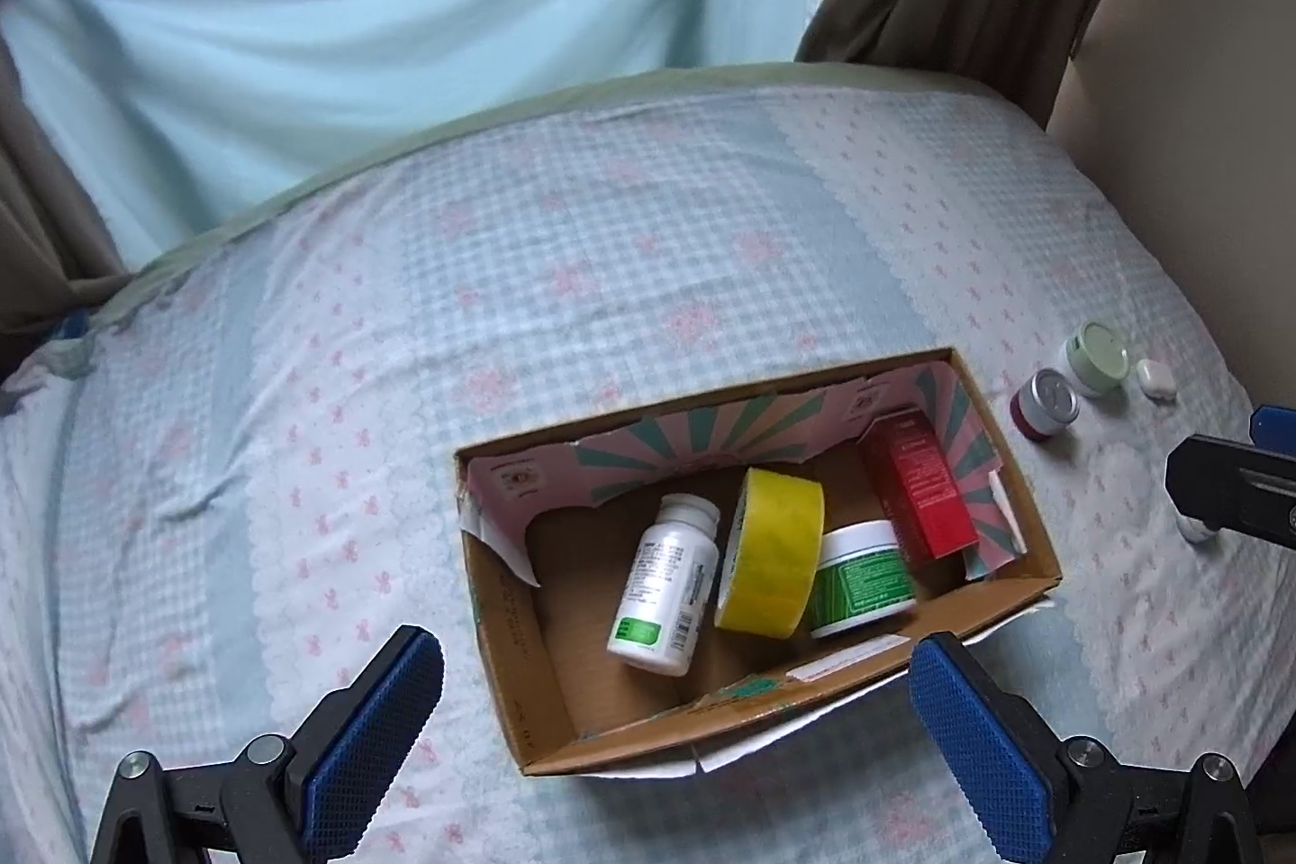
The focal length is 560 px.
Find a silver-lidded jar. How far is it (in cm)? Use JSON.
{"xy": [1048, 403], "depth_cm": 38.2}
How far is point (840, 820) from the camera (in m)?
0.299
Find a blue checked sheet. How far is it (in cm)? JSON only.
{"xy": [589, 222], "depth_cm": 47.3}
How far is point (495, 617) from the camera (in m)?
0.266
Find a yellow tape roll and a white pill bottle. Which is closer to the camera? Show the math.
Yellow tape roll: pixel (769, 551), depth ≈ 27.8 cm
White pill bottle: pixel (666, 587), depth ≈ 31.0 cm
Compare the depths: 27.8 < 31.0
Closer to the camera: yellow tape roll
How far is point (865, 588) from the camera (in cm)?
29.7
